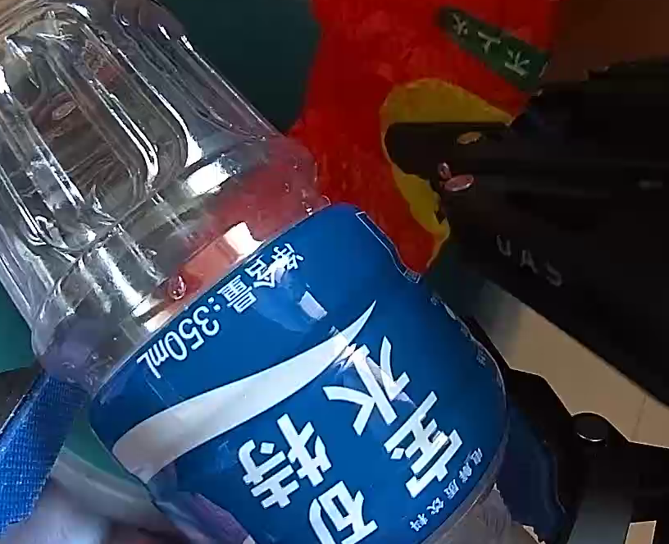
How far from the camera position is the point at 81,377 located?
0.083 m

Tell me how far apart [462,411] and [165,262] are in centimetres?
5.6

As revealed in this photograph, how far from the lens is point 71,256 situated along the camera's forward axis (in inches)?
3.12

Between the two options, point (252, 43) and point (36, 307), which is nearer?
point (36, 307)

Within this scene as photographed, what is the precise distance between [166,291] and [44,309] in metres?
0.028

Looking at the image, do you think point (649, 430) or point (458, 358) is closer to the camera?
point (458, 358)

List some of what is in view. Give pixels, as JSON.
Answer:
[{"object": "water bottle", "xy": [135, 185]}]

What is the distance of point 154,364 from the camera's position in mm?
74

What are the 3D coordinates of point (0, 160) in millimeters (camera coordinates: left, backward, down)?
(64, -80, -20)

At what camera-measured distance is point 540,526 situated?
3.05 inches

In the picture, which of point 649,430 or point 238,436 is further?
point 649,430

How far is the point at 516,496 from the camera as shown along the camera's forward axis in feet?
0.302

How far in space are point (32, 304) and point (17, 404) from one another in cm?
2.1

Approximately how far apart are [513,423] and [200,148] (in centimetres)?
8.1

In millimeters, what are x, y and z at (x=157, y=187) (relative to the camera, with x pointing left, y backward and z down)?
(30, -80, -14)

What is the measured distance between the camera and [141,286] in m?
0.077

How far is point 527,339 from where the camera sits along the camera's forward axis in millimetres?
662

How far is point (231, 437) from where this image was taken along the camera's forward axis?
0.240 feet
